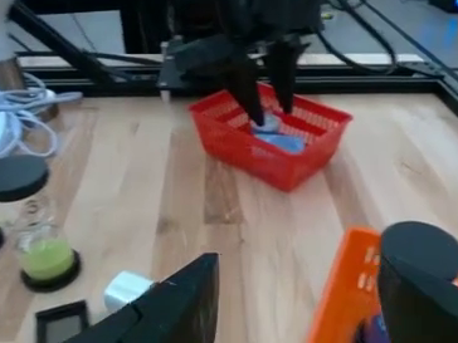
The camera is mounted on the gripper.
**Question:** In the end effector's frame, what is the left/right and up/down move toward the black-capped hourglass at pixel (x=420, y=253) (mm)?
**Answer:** right 77 and down 48

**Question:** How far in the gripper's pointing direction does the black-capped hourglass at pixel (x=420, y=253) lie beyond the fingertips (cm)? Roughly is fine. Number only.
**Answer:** 10

